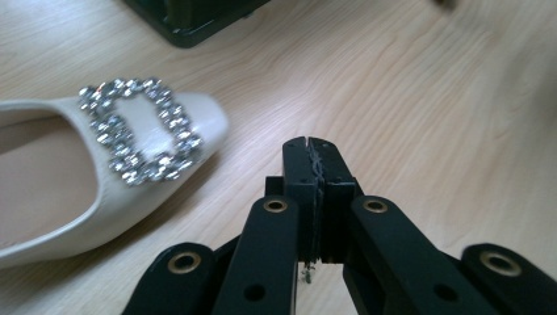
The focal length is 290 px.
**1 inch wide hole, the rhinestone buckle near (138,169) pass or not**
No

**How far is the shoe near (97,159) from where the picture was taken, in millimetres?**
Roughly 113 millimetres from the viewpoint.

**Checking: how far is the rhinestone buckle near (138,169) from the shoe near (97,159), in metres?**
Estimated: 0.015 metres.

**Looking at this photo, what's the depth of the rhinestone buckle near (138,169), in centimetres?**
The rhinestone buckle near (138,169) sits about 11.9 centimetres away.

